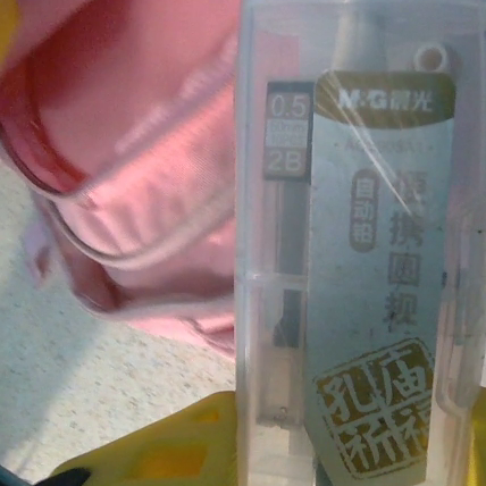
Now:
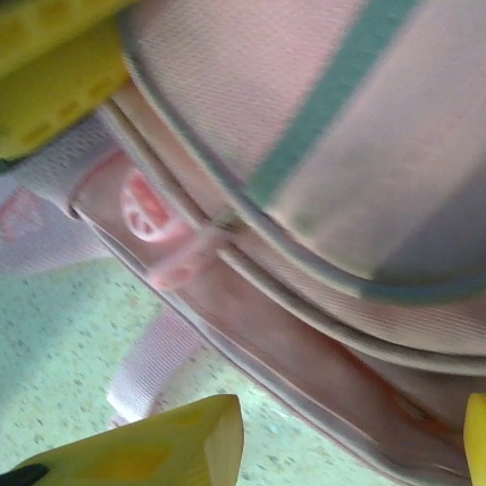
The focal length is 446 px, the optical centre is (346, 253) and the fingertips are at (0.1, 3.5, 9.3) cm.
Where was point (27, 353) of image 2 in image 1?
[64, 362]
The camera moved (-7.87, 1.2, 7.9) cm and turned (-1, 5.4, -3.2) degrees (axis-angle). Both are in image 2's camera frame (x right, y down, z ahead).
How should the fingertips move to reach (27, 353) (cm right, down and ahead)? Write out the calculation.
Match in image 1: (64, 362)
Lens distortion: small
With the camera's turn undone = (64, 362) rotated by (1, -5.4, 3.2) degrees = (-3, 343)
Shift in x = -3 − 27 = -30 px
Pixels from centre = -3 − 346 = -349 px
Depth = (focal length × move right − pixels from centre × move ahead) / shift = (446 × (-7.87) − (-349) × 7.9) / (-30) = (-3510.02 − (-2757.1)) / (-30) = -752.92 / (-30) = 25.1 cm
Right of the camera ≈ -18.2 cm
Down from the camera ≈ 5.7 cm
From the fingertips = (right, down, depth) − fingertips = (-18.2, 5.7, 25.1) − (0.1, 3.5, 9.3) = (-18.3, 2.2, 15.8) cm
If I closed now, would that point be between the fingertips? no
